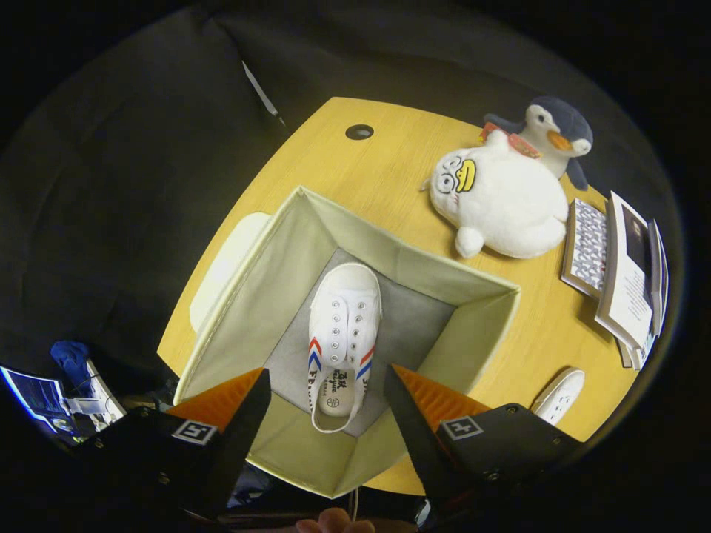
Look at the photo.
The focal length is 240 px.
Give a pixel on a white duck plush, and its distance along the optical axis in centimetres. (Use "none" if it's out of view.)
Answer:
(502, 200), 23 cm
